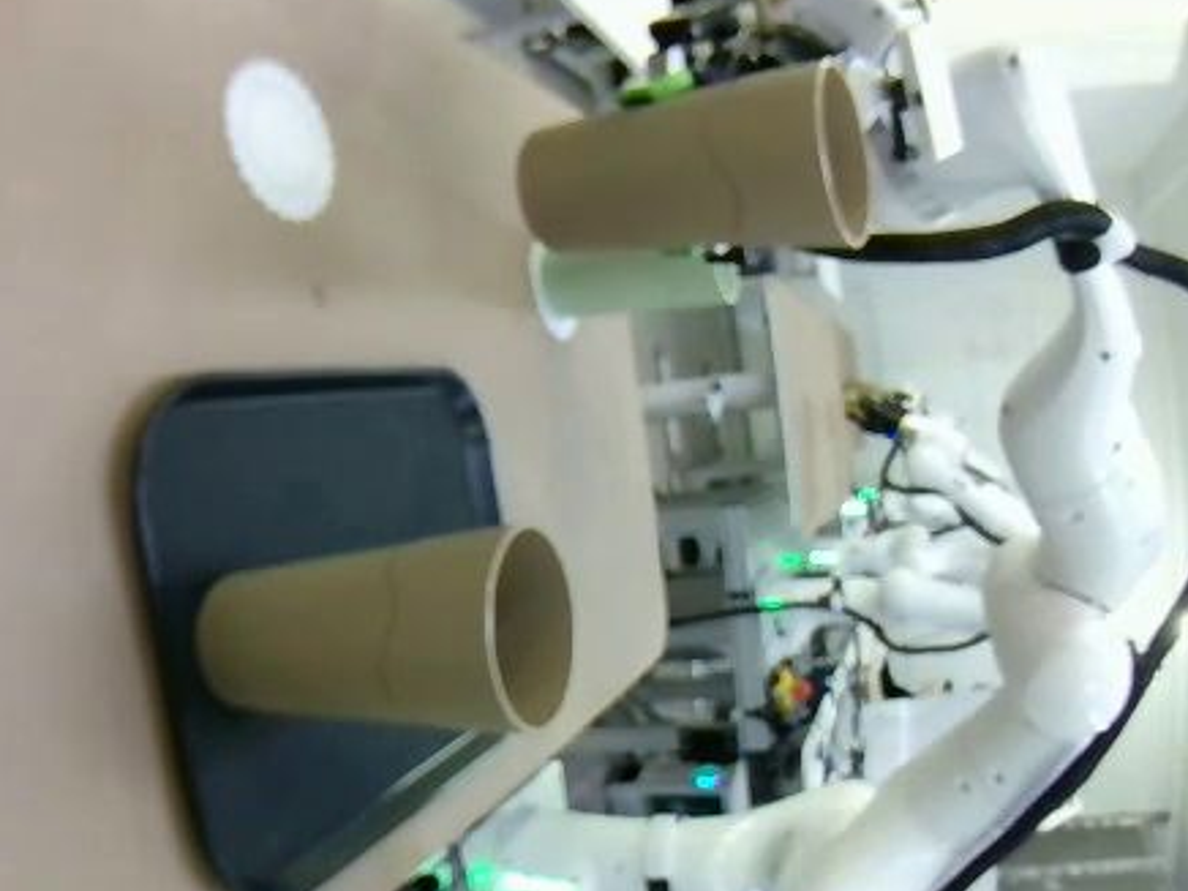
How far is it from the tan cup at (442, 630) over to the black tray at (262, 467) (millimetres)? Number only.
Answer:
177
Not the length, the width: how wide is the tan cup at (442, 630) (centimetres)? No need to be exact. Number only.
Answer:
7
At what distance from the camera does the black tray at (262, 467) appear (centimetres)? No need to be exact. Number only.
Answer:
50
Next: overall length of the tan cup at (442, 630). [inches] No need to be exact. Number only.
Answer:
7
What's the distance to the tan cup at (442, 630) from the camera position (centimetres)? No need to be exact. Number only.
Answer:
37
